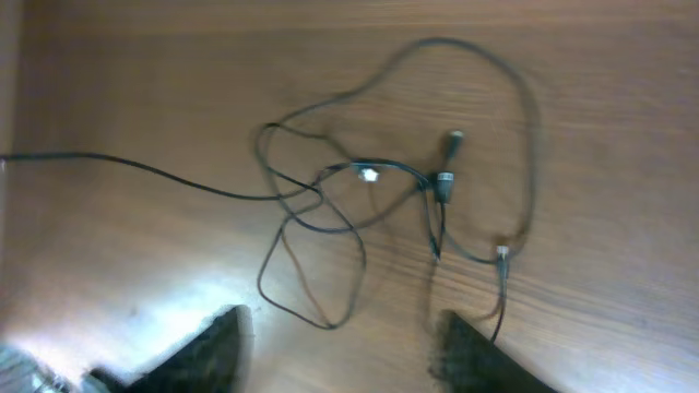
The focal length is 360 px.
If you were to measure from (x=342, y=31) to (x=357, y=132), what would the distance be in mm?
125

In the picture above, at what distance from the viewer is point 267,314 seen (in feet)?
1.55

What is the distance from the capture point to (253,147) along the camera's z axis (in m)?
0.48

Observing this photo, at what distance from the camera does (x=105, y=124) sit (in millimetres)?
616

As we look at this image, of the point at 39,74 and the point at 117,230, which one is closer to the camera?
the point at 117,230

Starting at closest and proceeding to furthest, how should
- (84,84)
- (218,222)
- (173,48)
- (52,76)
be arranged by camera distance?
(218,222) → (173,48) → (84,84) → (52,76)

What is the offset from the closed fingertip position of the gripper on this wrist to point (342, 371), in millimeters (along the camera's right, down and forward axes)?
(-5, 178, 332)

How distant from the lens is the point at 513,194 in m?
0.35

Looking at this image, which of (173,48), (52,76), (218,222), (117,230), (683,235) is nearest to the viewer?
(683,235)

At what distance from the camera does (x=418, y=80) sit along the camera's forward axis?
0.39 m

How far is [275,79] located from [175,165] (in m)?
0.22

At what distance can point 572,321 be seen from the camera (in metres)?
0.33

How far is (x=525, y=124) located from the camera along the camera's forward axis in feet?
1.12

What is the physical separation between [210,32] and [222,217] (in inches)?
10.67

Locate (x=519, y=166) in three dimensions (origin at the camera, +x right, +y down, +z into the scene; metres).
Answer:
(0.169, -0.028, 0.345)

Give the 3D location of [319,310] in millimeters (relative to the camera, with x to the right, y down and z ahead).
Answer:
(-33, 142, 439)

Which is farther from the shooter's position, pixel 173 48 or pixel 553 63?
pixel 173 48

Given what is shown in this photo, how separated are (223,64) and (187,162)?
0.15 m

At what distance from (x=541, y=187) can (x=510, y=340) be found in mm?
153

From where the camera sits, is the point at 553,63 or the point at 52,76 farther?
the point at 52,76

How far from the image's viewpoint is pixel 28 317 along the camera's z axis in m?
0.72

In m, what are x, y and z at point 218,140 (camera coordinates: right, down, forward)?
(-0.182, -0.079, 0.506)

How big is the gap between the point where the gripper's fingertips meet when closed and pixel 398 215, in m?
0.31

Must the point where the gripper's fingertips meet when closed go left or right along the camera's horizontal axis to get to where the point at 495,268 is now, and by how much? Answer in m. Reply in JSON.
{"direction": "right", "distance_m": 0.149}

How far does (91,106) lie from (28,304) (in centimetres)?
43.9

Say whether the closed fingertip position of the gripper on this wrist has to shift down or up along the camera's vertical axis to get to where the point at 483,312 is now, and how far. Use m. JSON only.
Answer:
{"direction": "down", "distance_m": 0.084}

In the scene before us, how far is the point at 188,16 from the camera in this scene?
532 mm
